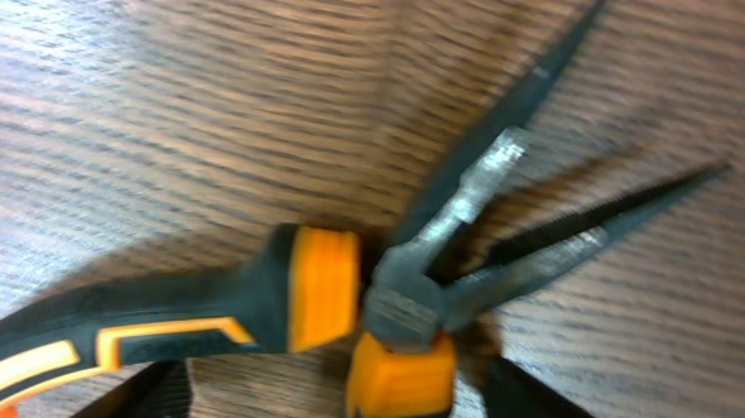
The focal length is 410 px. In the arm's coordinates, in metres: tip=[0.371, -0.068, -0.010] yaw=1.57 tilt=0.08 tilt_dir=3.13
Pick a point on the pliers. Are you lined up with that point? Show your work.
Pliers: pixel (274, 304)
Where the gripper would land: (336, 367)
Error right in the picture ≈ -0.011 m
Error up in the picture ≈ 0.027 m
Picture right, in the arm's axes = (cos(yaw), sin(yaw)) = (cos(1.57), sin(1.57)) = (0.001, 1.000)
Picture up, in the arm's axes = (-sin(yaw), cos(yaw)) = (-1.000, 0.001)
Move = error right × picture right + error up × picture up = -0.011 × (0.001, 1.000) + 0.027 × (-1.000, 0.001) = (-0.027, -0.011) m
New position = tip + move = (0.371, -0.068) + (-0.027, -0.011) = (0.344, -0.079) m
Length of the move = √((-0.027)² + (-0.011)²) = 0.029 m
Lined up (within 0.02 m)? 0.029 ≥ 0.02, so no
